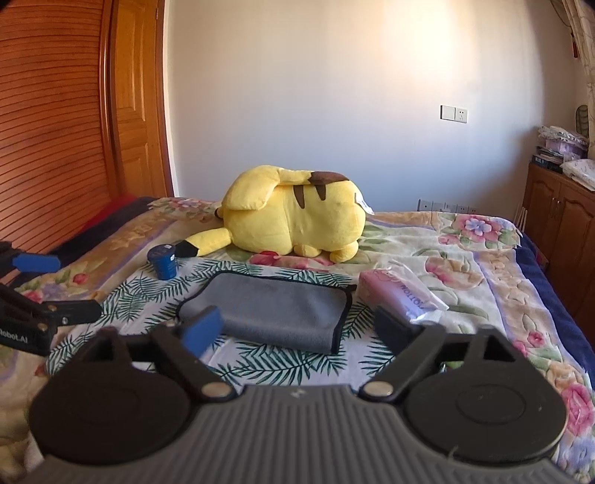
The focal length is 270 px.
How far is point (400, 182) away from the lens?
154.6 cm

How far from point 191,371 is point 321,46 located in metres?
1.711

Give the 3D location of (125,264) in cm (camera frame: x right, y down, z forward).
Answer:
(-46.7, 5.5, 63.4)

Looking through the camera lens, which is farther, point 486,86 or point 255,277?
point 486,86

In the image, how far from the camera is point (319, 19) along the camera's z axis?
3.985 ft

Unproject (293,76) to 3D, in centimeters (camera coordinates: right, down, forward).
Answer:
(-2.9, -98.9, 141.5)

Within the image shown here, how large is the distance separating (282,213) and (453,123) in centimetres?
128.0

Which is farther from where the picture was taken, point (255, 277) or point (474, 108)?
point (474, 108)

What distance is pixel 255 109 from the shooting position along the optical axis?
61.41 inches

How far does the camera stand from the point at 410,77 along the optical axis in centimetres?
126.2

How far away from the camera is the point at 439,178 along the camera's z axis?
1468 mm

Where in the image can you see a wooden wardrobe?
(74, 111)

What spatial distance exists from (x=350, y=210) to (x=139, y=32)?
1.832 m

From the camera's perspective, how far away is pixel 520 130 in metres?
1.162

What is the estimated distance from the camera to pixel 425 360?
6.6cm

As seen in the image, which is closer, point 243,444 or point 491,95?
point 243,444

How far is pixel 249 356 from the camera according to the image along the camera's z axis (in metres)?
0.394

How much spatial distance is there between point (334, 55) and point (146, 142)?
131.3 cm
